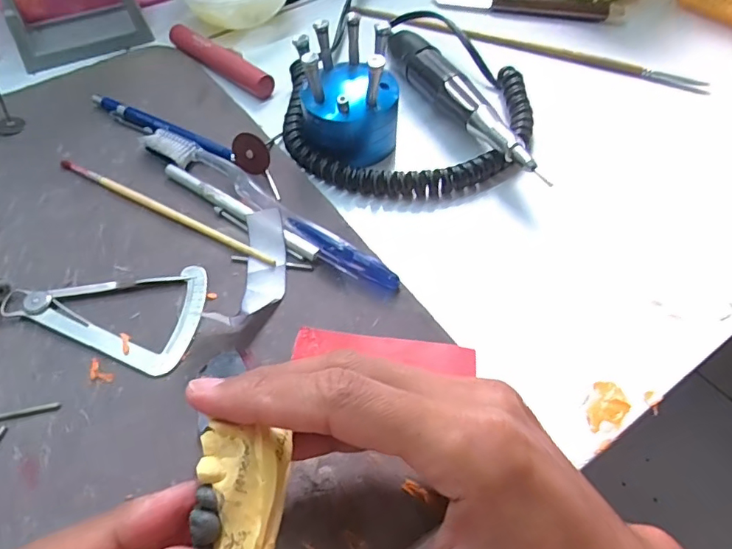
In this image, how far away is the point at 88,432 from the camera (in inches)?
8.82

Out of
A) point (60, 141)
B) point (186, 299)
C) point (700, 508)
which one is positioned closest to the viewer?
point (186, 299)

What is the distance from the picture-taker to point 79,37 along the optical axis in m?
0.404

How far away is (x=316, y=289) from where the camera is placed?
269 millimetres

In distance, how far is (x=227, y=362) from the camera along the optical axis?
0.242 m

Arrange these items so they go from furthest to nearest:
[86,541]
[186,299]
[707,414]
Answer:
[707,414]
[186,299]
[86,541]

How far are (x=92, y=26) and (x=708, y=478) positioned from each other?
1393 mm

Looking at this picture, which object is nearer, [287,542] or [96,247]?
[287,542]

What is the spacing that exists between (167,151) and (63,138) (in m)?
0.085

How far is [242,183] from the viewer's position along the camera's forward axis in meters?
0.302

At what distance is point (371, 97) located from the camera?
29.4 centimetres

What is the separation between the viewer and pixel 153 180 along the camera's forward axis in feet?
1.026

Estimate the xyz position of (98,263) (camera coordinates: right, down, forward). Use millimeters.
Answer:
(-145, -6, 279)

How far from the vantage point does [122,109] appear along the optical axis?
346 mm

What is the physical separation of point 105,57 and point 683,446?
4.393 ft

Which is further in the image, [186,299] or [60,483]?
[186,299]

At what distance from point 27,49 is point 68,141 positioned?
105 mm

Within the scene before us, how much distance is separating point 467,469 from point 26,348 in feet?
0.723

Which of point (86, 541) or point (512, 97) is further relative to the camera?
point (512, 97)

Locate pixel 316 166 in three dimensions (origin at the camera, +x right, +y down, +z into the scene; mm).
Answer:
(-29, -64, 310)

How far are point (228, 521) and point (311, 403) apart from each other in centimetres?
4.1

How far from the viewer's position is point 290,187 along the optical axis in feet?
1.015

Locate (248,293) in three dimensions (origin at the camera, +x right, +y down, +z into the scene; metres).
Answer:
(-0.057, 0.009, 0.254)
